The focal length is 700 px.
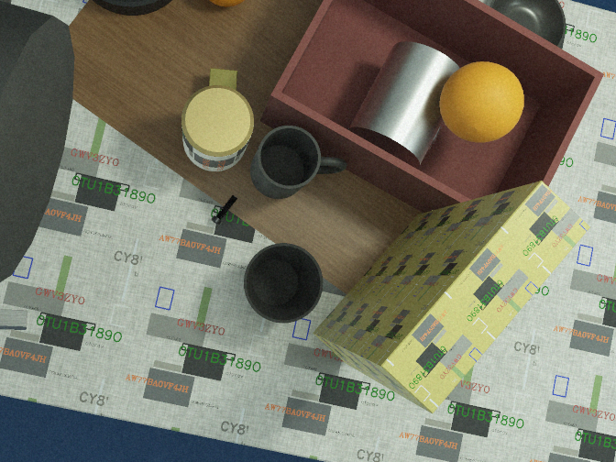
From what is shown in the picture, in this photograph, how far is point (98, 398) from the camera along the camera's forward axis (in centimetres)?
77.4

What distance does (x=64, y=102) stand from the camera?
287mm

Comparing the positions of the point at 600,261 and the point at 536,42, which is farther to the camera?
the point at 600,261

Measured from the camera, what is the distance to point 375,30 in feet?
2.79

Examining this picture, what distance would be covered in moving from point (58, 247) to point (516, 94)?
51.8 cm

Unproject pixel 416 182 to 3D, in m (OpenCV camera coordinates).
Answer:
(0.114, -0.051, 0.741)

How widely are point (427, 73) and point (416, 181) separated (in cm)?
11.6

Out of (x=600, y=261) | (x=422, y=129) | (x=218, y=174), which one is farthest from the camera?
(x=600, y=261)

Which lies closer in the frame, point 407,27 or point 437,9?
point 437,9

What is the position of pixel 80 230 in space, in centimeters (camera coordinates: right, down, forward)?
(-25.9, -0.1, 78.2)

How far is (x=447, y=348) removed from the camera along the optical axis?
1.733 ft

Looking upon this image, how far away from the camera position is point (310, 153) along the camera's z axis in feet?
2.51

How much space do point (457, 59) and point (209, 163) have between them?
1.113 feet

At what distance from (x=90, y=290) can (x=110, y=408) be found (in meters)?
0.14

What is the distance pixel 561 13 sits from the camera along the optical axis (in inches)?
34.11

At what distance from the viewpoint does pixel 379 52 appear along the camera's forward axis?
84.9 centimetres

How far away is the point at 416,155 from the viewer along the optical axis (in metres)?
0.75

